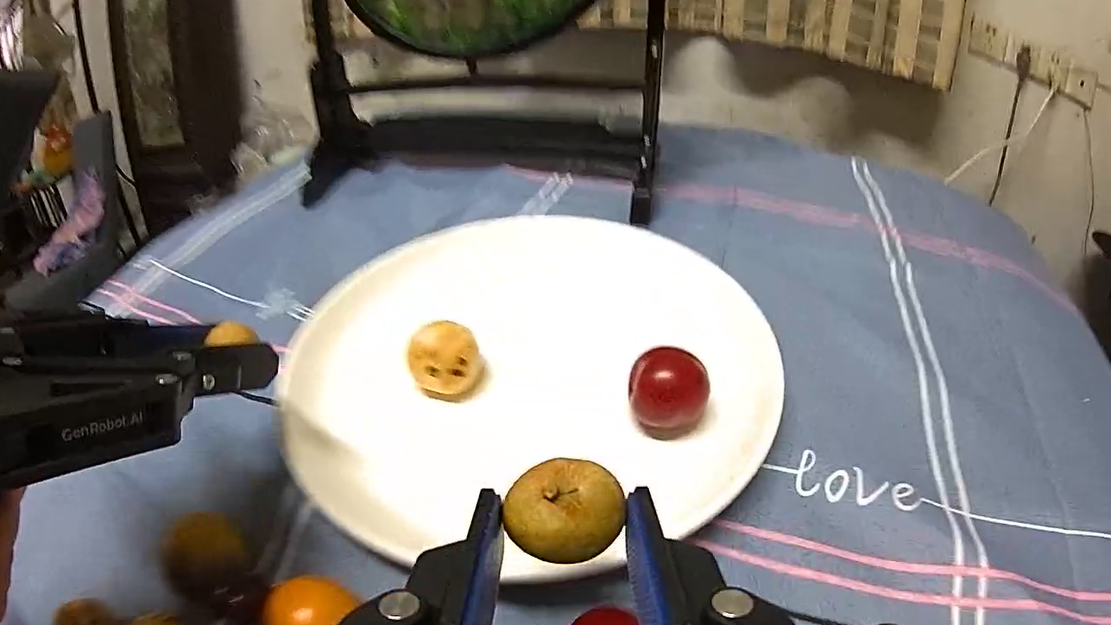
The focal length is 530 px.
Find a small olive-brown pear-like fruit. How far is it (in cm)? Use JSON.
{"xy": [563, 511], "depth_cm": 11.0}
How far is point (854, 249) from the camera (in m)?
0.37
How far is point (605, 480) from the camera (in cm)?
11.6
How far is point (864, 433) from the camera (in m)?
0.25
